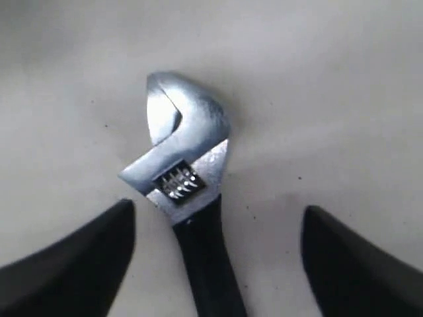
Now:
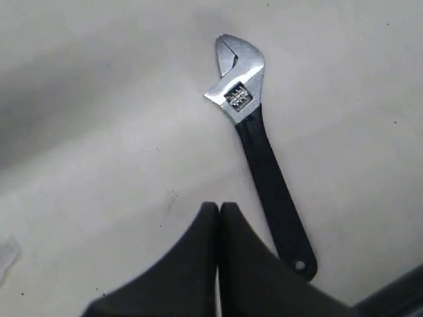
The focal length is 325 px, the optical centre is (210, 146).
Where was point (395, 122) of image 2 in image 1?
out of view
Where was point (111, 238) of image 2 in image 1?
hidden
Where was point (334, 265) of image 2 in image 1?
out of view
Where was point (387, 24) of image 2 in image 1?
out of view
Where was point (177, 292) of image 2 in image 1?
on the gripper
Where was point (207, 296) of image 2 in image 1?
on the gripper
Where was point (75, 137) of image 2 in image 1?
out of view
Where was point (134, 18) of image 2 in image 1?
out of view
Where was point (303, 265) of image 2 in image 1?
out of view
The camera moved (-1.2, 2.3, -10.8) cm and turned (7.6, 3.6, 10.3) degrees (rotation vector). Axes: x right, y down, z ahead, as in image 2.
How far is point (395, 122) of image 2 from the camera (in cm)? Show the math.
Match in image 1: out of view, so can't triangulate
Depth ≈ 24.5 cm
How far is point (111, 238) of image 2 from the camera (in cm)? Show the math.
Match in image 1: hidden, so can't triangulate
Depth ≈ 24.4 cm
